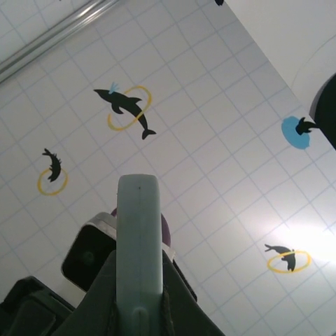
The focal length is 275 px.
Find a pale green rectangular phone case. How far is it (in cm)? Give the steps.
Location: (138, 252)
Edge pixels: (116, 255), (162, 255)
Apparent size = 162 - 116 = 46 px
True size ≈ 1.2 cm
Depth = focal length × true size / apparent size = 275 × 1.2 / 46 = 7.2 cm
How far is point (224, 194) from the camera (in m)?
0.70
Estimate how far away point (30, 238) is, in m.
0.68
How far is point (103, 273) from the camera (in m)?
0.07
